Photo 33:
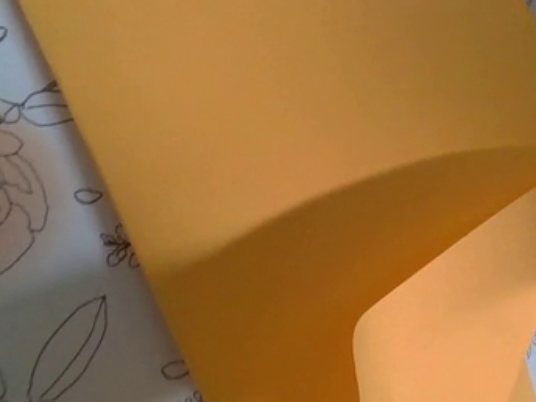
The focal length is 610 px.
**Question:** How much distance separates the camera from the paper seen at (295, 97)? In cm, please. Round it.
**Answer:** 13

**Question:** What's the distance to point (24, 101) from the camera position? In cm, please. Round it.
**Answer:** 11

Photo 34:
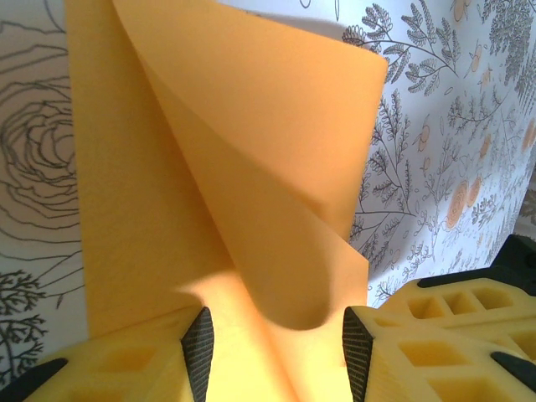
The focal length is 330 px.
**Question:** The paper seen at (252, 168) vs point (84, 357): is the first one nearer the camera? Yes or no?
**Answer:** No

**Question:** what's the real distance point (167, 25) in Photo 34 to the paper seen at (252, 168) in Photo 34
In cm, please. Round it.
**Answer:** 4

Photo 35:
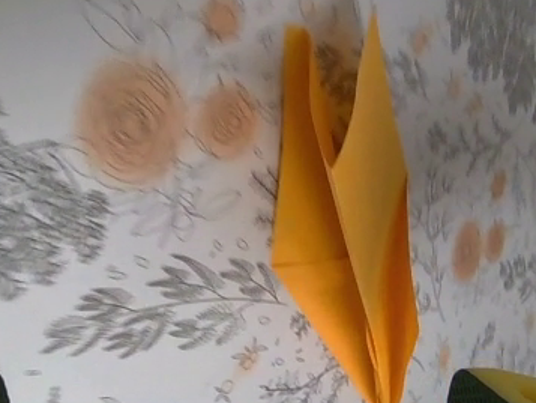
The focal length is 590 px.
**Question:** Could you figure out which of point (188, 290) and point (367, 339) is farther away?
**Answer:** point (367, 339)

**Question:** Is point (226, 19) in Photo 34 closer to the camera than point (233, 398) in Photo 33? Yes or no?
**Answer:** Yes

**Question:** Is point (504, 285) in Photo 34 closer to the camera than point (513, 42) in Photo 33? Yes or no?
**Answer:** Yes

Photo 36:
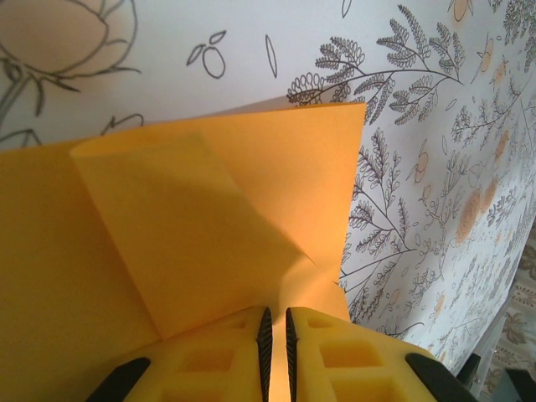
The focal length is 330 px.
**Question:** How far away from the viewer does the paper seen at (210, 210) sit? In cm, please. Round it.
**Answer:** 7

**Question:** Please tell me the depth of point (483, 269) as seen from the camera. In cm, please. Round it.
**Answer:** 31

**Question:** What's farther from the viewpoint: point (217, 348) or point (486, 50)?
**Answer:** point (486, 50)

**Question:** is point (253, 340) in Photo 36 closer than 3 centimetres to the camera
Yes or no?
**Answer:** No

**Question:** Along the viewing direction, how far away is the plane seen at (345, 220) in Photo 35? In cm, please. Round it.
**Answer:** 25

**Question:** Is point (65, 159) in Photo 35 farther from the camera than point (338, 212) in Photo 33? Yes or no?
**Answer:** Yes

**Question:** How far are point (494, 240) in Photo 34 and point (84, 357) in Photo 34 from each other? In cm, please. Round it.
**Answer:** 47

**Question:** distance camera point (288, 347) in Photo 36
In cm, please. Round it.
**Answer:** 9

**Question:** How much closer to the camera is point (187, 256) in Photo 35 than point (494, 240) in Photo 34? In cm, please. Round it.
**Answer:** 20

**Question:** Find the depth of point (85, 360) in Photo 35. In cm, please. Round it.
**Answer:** 19

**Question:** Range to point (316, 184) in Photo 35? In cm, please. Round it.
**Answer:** 25

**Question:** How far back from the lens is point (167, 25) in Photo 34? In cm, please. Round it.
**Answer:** 6

